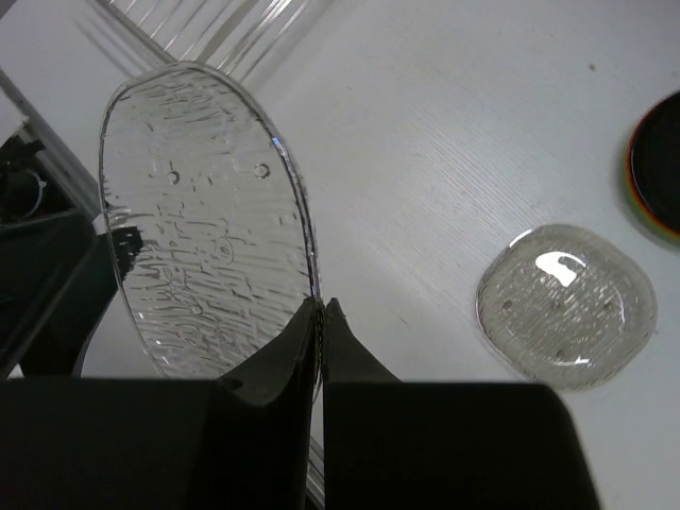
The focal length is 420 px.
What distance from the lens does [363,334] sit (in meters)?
0.441

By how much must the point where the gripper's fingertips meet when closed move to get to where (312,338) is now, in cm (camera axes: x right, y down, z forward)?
(-0.1, 0.4, -3.9)

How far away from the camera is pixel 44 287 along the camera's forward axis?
5.58 inches

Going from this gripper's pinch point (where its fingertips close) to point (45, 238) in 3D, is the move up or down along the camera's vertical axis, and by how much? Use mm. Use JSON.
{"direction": "up", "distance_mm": 25}

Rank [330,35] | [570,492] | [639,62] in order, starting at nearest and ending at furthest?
[570,492] < [639,62] < [330,35]

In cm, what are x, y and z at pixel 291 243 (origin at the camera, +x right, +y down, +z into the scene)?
(-2.0, -0.7, 17.6)

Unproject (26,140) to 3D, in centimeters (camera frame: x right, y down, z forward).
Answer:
(-44.9, -17.2, 58.8)

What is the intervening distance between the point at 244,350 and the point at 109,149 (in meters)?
0.117

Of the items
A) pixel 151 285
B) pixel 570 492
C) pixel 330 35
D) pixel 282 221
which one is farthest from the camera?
pixel 330 35

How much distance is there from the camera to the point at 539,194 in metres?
0.419

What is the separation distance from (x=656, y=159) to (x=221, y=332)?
16.12 inches

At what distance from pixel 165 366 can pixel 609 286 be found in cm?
39.1

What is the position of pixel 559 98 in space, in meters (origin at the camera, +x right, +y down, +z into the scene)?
(0.227, -0.169, 0.427)

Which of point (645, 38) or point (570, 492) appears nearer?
point (570, 492)

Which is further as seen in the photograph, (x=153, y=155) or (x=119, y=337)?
(x=119, y=337)

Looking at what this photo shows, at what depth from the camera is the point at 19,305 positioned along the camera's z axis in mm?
136

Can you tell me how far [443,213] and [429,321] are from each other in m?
0.115

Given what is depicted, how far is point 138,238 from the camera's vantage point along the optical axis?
0.210m

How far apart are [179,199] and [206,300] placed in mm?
50

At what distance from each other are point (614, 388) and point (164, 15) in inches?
27.31

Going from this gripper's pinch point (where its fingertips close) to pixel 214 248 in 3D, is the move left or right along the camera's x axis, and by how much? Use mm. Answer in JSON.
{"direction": "left", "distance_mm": 52}

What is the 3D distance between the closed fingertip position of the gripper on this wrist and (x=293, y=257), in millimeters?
35

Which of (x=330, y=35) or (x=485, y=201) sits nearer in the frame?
(x=485, y=201)

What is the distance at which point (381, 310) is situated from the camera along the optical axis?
440mm

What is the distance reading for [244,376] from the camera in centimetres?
8.0

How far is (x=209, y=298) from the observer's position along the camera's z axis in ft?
0.657

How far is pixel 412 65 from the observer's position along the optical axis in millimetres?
470
